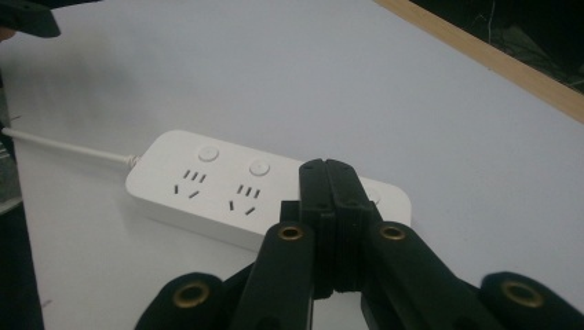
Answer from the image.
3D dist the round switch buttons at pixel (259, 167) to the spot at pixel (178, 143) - 7.0cm
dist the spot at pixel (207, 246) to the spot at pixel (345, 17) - 39.3cm
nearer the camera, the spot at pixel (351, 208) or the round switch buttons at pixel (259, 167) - The spot at pixel (351, 208)
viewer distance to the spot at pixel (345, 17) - 45.0cm
